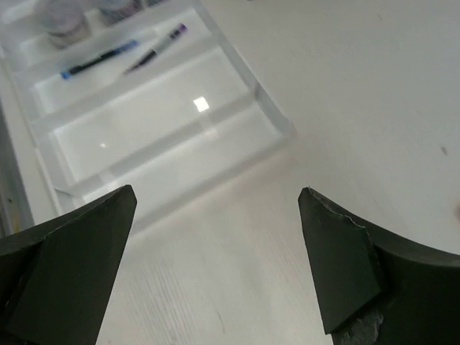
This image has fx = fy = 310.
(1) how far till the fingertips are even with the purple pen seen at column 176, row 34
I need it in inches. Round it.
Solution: 13 inches
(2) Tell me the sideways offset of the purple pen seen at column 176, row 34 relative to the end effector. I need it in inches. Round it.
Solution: 3 inches left
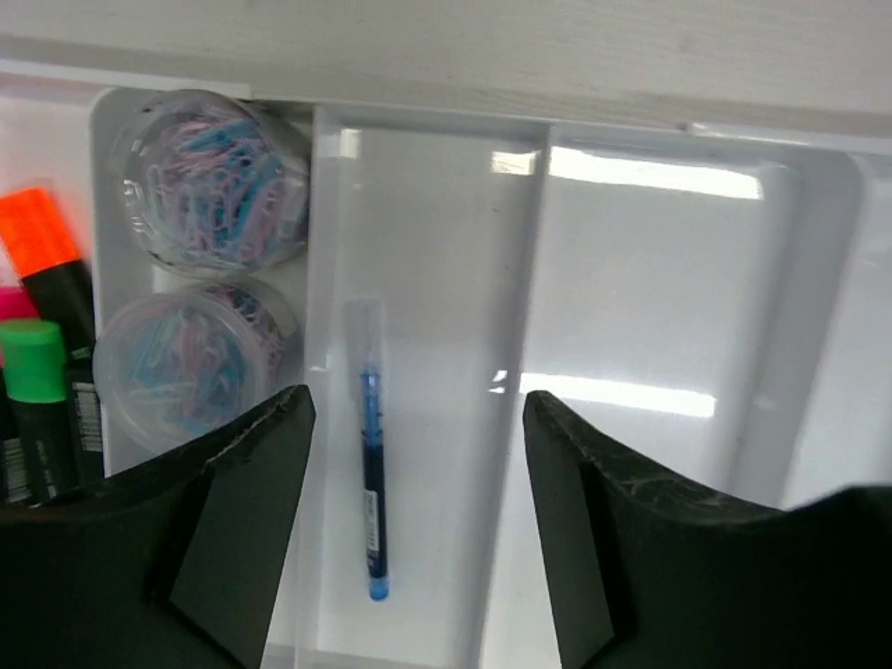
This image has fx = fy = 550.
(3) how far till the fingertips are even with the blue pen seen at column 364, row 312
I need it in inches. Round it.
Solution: 3 inches
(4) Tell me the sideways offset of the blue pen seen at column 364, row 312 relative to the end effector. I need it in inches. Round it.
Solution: 1 inch left
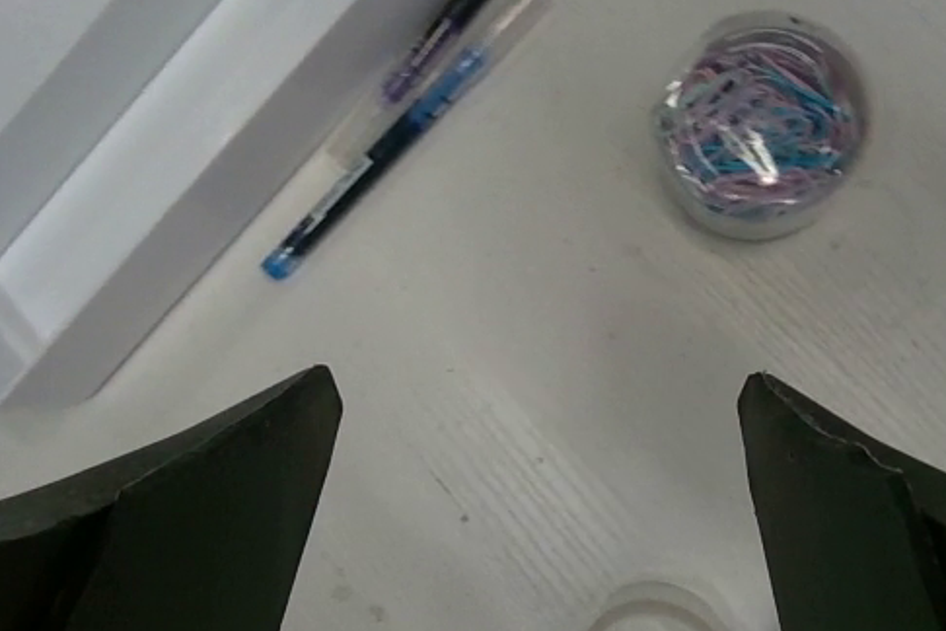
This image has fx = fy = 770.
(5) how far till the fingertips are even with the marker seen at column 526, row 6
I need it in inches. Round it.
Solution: 7 inches
